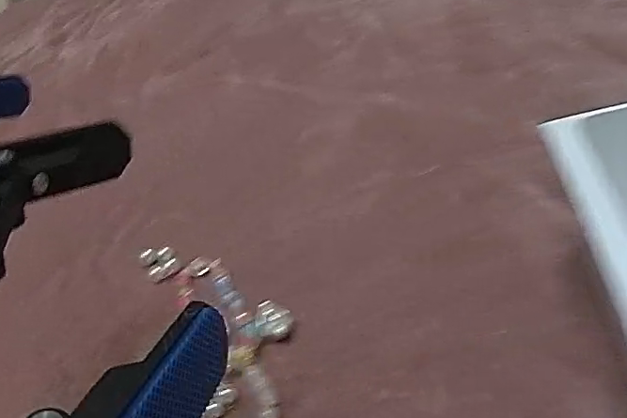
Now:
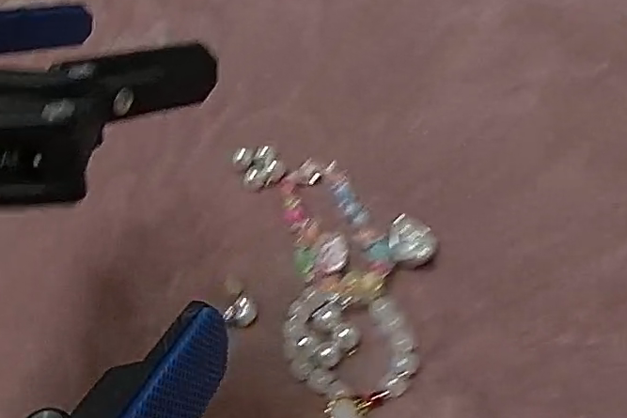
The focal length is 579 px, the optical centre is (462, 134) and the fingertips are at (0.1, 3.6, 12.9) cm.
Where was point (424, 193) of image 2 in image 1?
[285, 282]
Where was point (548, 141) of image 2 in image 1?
[382, 234]
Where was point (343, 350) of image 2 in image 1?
[225, 405]
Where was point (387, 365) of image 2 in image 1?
[256, 415]
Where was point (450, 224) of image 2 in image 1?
[304, 306]
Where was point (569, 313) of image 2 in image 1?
[388, 374]
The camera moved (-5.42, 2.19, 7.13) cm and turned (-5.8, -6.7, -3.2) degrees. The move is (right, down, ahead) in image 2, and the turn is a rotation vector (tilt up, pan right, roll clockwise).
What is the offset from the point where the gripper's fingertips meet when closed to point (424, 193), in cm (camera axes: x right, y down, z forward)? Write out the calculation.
Match in image 1: (285, 282)
Lens distortion: too large to triangulate
Depth by eye ≈ 28.1 cm
Right of the camera = (x − centre x) × depth / focal length = (424 − 462) × 28.1 / 579 = -1.8 cm
Down from the camera = (y − centre y) × depth / focal length = (193 − 134) × 28.1 / 579 = 2.9 cm
Offset = (right, down, depth) − fingertips = (-1.8, 2.9, 28.1) − (0.1, 3.6, 12.9) = (-1.9, -0.7, 15.2) cm
Would closing now pinch that exact spot? no
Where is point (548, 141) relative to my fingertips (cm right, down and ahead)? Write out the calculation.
Match in image 1: (382, 234)
Lens distortion: small
Without the rotation = (382, 234) rotated by (5.8, 6.7, 3.2) degrees = (447, 171)
Parallax in x = 447 − 548 = -101 px
Pixels from centre = 447 − 462 = -15 px
Depth = (focal length × move right − pixels from centre × move ahead) / parallax = (579 × (-5.42) − (-15) × 7.13) / (-101) = (-3138.18 − (-106.95)) / (-101) = -3031.23 / (-101) = 30.0 cm
Right of the camera = (x − centre x) × depth / focal length = (548 − 462) × 30.0 / 579 = 4.5 cm
Down from the camera = (y − centre y) × depth / focal length = (141 − 134) × 30.0 / 579 = 0.4 cm
Offset = (right, down, depth) − fingertips = (4.5, 0.4, 30.0) − (0.1, 3.6, 12.9) = (4.4, -3.2, 17.1) cm
Would closing now pinch that exact spot? no
